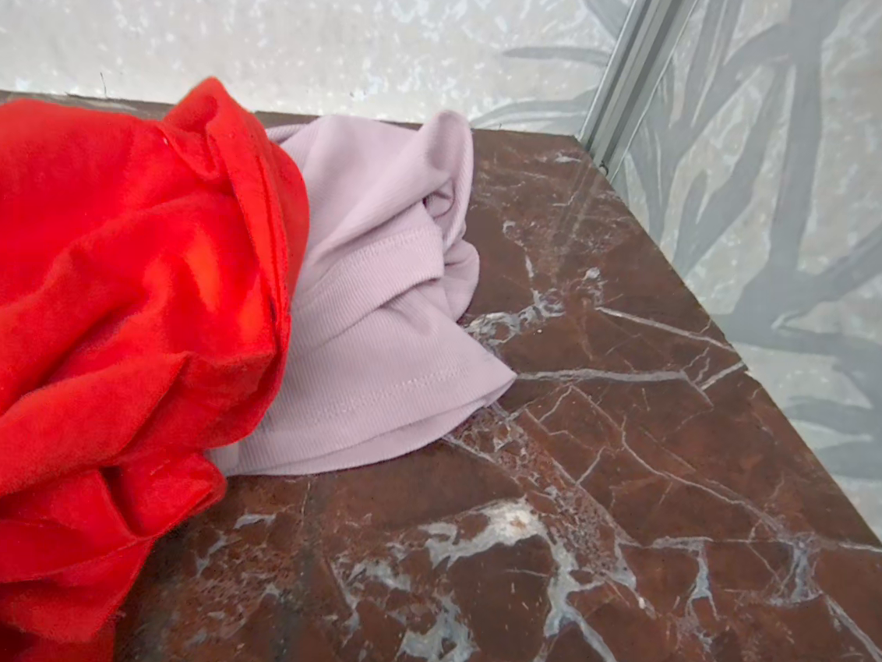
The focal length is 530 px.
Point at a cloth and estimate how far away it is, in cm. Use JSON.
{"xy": [389, 378], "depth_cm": 22.6}
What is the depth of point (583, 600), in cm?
20.1
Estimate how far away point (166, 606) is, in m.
0.18
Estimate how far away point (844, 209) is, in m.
0.31
